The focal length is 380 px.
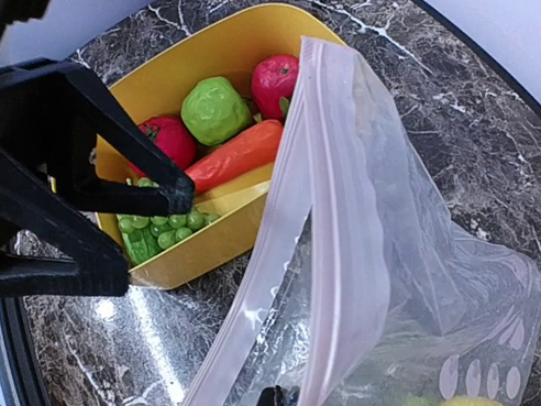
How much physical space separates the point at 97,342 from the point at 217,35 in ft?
1.22

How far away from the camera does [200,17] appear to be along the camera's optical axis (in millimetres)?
569

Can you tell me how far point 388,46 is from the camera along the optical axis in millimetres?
461

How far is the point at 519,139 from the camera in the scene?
1.219 feet

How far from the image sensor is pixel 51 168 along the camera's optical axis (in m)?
0.15

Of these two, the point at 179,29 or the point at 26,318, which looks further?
the point at 179,29

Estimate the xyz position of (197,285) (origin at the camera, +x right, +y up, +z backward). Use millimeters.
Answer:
(-78, -87, -388)

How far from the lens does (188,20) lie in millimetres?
573

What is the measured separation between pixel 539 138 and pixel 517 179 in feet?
0.23

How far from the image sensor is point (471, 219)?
35.2 cm

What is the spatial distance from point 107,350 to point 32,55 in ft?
1.89

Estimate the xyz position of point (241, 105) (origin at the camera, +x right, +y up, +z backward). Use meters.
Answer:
(-0.031, 0.105, -0.394)

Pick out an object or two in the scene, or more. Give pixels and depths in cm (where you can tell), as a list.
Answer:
- yellow tub (221,34): 38.4 cm
- tomato (275,80): 38.8 cm
- zipper (328,221)
- green fruit (214,108): 38.4 cm
- carrot (233,156): 39.4 cm

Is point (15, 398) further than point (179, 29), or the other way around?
point (179, 29)

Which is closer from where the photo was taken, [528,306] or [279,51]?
[528,306]

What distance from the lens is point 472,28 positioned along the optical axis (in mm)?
442

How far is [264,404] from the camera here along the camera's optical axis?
3.15 inches

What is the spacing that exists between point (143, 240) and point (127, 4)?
503 mm
